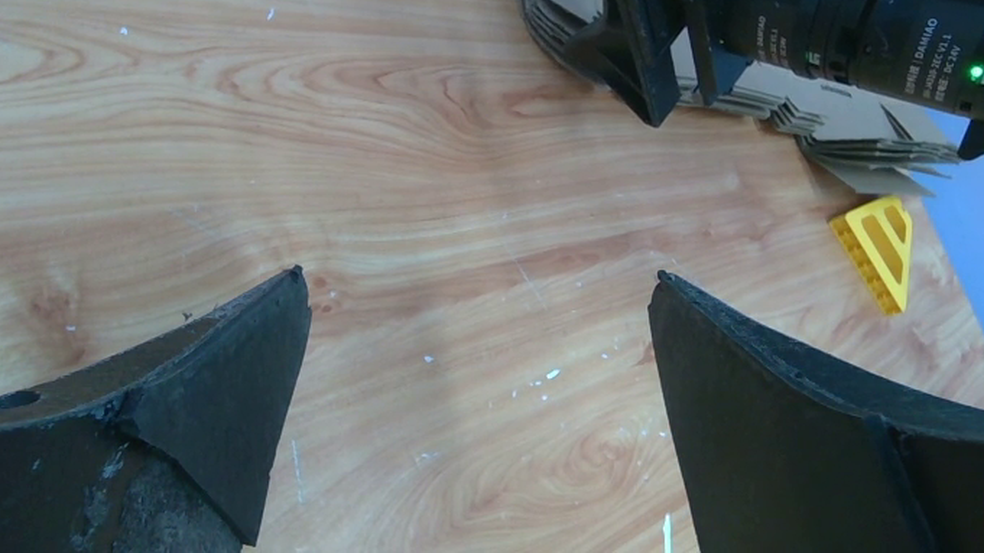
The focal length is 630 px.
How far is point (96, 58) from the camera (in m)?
0.238
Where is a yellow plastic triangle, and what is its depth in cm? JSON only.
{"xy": [872, 228], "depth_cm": 54.7}
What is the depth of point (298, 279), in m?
0.140
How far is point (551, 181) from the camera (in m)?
0.356
